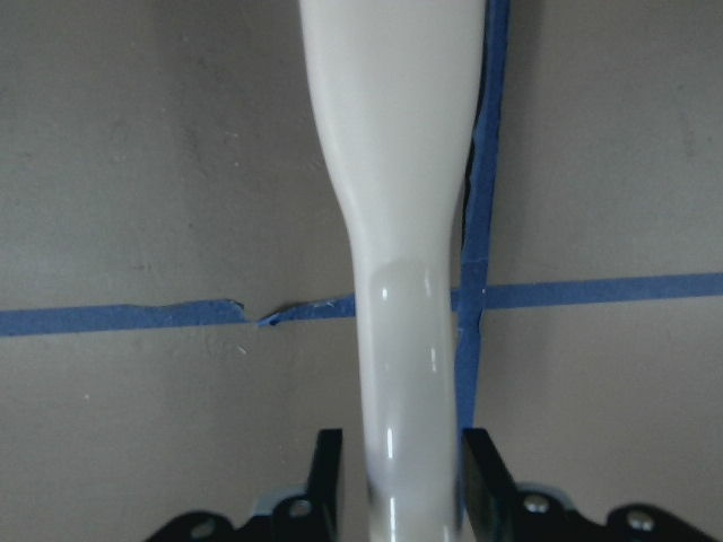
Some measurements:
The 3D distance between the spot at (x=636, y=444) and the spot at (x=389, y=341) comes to 16.6 centimeters.
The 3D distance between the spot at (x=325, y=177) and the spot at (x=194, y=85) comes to 4.8 centimeters.
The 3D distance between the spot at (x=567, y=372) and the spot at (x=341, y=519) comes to 12.3 centimeters.
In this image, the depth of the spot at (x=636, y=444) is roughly 23.2 centimeters.
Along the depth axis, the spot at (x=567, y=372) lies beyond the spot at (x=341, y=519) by 8.4 centimeters.
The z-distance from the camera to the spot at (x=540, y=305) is 19.8 centimeters.
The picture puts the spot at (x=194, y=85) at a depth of 15.6 centimeters.
